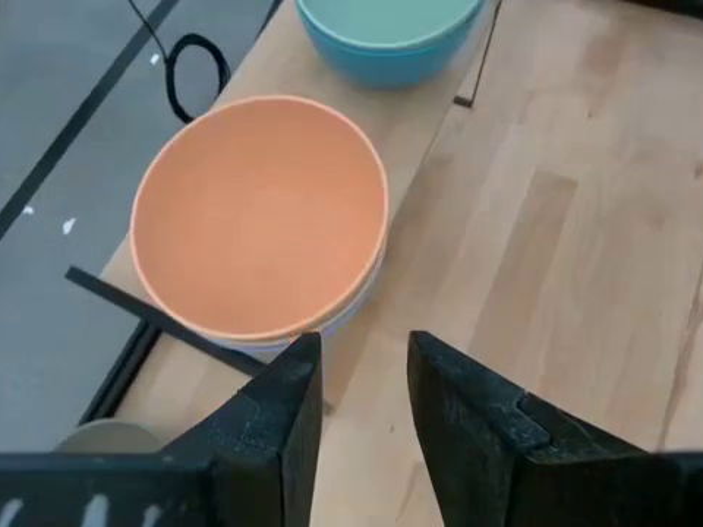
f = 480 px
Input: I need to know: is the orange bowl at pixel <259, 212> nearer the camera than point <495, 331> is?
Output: yes
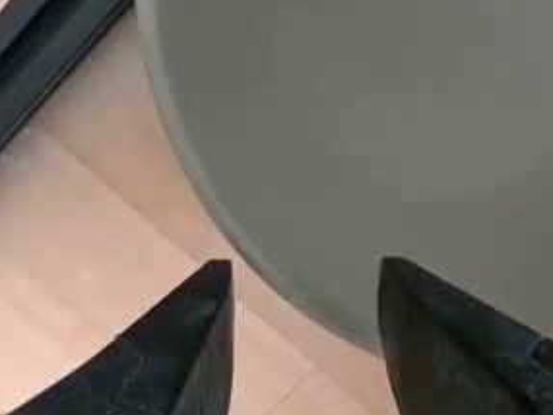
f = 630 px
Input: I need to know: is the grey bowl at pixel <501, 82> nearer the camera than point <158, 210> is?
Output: yes
